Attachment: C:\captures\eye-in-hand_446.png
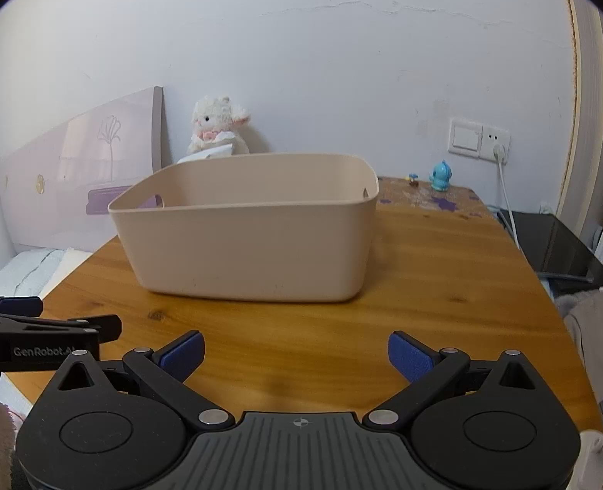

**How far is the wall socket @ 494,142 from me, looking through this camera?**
58.0 centimetres

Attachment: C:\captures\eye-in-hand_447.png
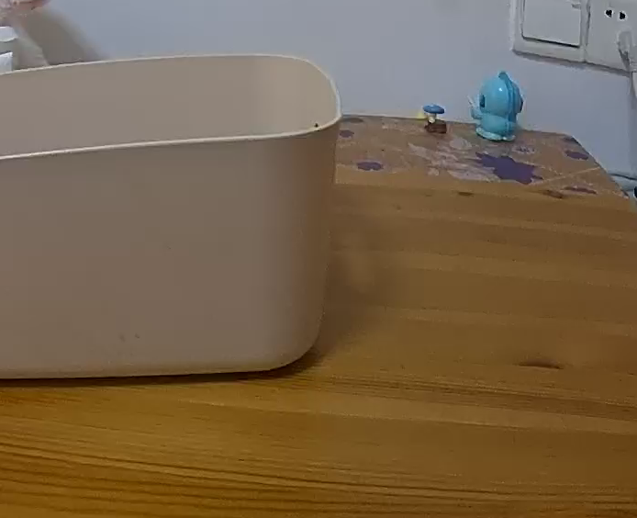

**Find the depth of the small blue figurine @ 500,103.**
68.4 centimetres

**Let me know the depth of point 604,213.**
54.1 centimetres

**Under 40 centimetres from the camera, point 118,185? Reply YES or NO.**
YES

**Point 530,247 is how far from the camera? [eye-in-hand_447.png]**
47.0 centimetres

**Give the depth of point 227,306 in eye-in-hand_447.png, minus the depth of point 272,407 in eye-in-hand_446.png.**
8.2 centimetres

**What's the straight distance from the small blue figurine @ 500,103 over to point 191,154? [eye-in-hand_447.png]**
51.5 centimetres

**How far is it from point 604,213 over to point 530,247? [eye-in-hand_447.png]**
12.0 centimetres

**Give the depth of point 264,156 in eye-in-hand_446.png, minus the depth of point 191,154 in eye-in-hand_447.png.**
16.3 centimetres

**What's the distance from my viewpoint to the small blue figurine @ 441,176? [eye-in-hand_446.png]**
60.6 centimetres

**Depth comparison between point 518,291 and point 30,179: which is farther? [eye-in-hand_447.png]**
point 518,291

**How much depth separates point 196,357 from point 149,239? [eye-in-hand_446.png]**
14.9 centimetres

